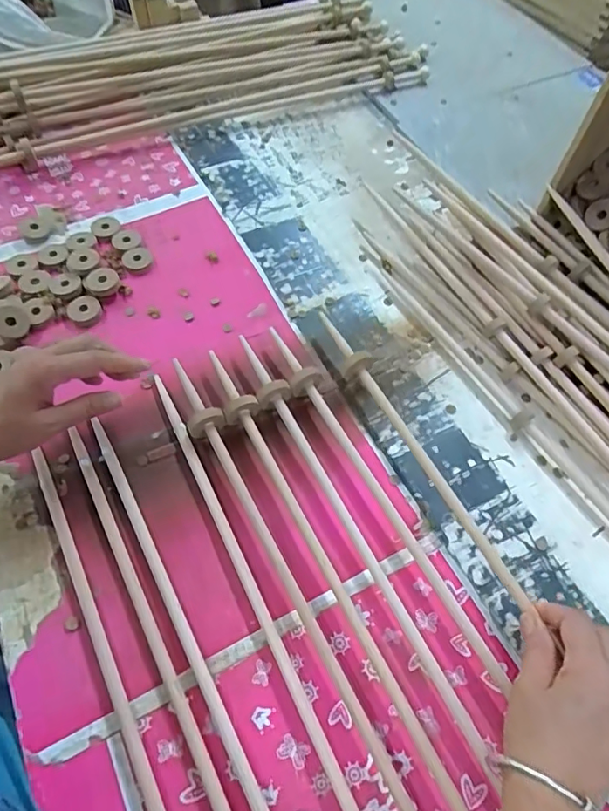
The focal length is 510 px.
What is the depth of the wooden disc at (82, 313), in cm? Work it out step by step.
Opposite edges: (66, 311), (103, 311)
True span: about 4.2 cm
Span in pixels = 103 - 66 = 37 px
Depth = focal length * true span / span in pixels = 510 * 4.2 / 37 = 57.9 cm
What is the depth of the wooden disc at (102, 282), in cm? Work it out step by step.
Opposite edges: (83, 282), (121, 282)
True span: about 4.4 cm
Span in pixels = 121 - 83 = 38 px
Depth = focal length * true span / span in pixels = 510 * 4.4 / 38 = 59.1 cm
